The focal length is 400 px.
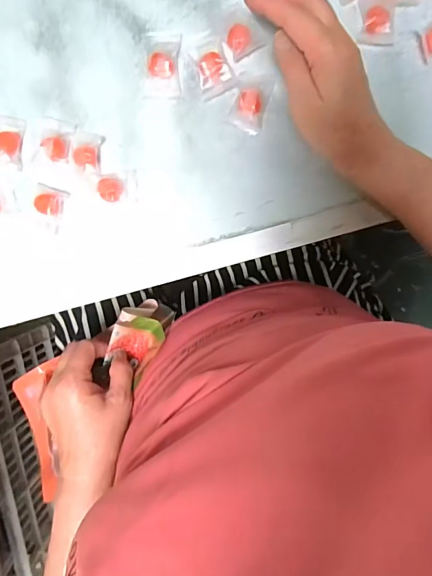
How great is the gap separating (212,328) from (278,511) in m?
0.205

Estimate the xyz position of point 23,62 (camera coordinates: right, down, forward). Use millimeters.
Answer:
(-173, -203, 363)

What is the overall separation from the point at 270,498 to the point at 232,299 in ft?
0.768

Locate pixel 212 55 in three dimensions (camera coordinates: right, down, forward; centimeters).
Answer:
(-0.3, -20.1, 34.9)

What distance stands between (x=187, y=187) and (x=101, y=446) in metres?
0.248

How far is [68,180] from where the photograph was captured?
372 millimetres

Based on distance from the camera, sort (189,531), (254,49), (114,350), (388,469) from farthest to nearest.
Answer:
1. (114,350)
2. (254,49)
3. (189,531)
4. (388,469)

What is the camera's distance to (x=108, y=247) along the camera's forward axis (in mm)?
375

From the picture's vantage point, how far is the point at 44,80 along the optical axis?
365 millimetres

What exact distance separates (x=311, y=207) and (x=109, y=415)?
26.5 centimetres

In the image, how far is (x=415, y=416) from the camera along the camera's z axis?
18.5cm

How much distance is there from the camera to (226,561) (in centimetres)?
19.0

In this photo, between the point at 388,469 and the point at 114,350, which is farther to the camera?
the point at 114,350

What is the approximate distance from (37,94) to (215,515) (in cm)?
36.9

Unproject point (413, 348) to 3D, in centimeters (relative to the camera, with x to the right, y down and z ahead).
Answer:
(10.2, 3.2, 21.0)

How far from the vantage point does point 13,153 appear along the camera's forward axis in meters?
0.366

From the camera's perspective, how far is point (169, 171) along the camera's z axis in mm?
375

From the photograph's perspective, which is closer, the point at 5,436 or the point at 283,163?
the point at 283,163

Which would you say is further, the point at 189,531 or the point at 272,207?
the point at 272,207

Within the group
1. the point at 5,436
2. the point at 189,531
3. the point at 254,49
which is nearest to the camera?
the point at 189,531

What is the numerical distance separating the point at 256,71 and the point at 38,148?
0.679 feet

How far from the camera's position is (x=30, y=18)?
0.361 metres

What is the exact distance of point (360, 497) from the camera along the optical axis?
0.577 ft
